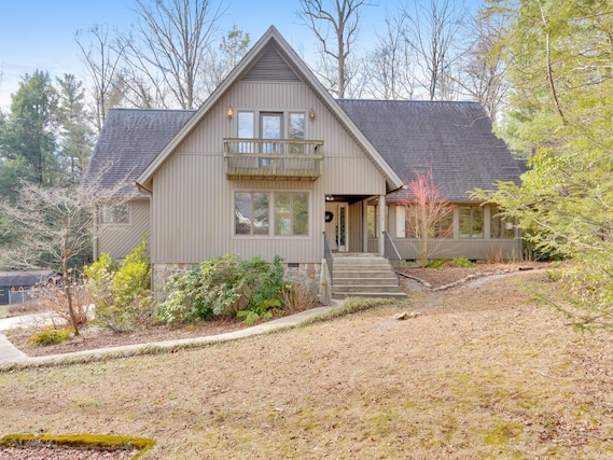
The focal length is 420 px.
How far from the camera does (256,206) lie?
12.1 m

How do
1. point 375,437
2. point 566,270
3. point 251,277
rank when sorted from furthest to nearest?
point 251,277 → point 566,270 → point 375,437

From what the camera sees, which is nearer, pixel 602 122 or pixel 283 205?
pixel 602 122

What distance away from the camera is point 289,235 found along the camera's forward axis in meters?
12.1

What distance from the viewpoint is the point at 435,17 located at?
25.4 metres

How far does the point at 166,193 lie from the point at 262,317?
449 cm

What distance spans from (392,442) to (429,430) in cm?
37

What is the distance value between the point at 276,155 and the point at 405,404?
815 cm

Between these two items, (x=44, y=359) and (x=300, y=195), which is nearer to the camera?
(x=44, y=359)

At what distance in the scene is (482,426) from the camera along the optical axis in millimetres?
3693

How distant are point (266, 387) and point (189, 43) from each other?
80.2 ft

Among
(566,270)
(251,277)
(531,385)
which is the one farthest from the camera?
(251,277)

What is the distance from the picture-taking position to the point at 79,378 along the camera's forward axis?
6.71 m

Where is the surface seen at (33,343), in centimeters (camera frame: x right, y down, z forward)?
(-599, 249, 938)

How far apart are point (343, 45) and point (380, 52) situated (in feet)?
12.0

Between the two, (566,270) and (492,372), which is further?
(566,270)

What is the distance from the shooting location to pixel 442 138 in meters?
18.6

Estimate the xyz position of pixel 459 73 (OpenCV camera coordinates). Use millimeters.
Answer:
(8882, -9067, 24371)

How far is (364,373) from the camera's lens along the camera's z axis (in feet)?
17.6

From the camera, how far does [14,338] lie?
33.5 ft

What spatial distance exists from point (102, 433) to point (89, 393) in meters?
1.65

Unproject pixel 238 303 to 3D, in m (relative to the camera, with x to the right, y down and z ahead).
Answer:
(-1.76, 1.90, 10.98)

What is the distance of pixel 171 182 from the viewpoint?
38.6 ft
